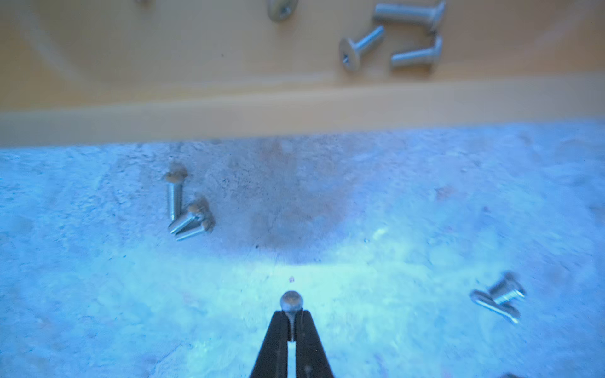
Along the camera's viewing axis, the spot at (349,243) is 10.9 cm out.
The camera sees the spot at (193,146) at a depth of 10.0 cm.
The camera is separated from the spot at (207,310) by 13.1 cm.
